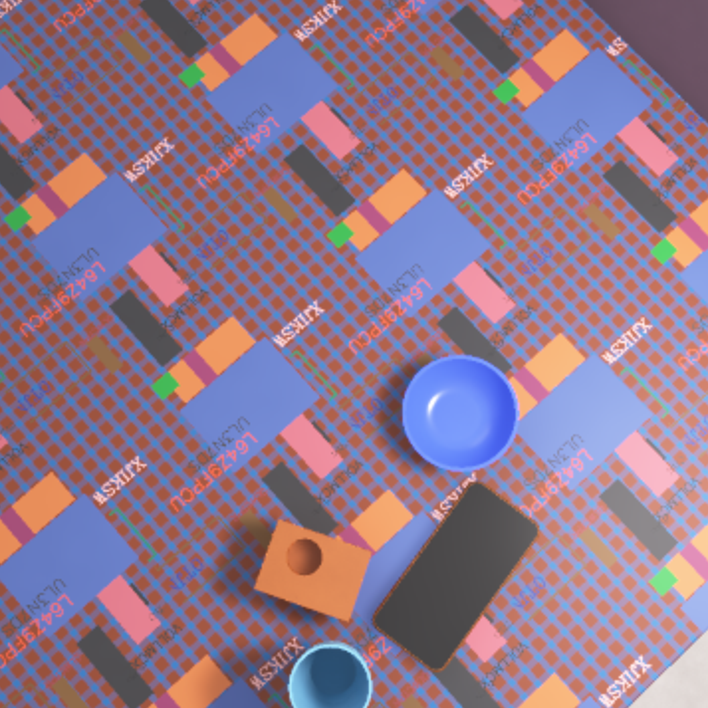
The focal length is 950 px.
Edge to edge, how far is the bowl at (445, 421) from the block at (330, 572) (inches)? 3 inches
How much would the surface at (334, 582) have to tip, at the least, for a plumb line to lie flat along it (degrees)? 90°
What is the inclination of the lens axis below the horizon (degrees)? 79°
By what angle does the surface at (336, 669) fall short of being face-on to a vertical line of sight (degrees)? 0°
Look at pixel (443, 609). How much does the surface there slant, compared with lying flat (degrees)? 0°
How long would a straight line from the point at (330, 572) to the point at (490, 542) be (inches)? 5 inches
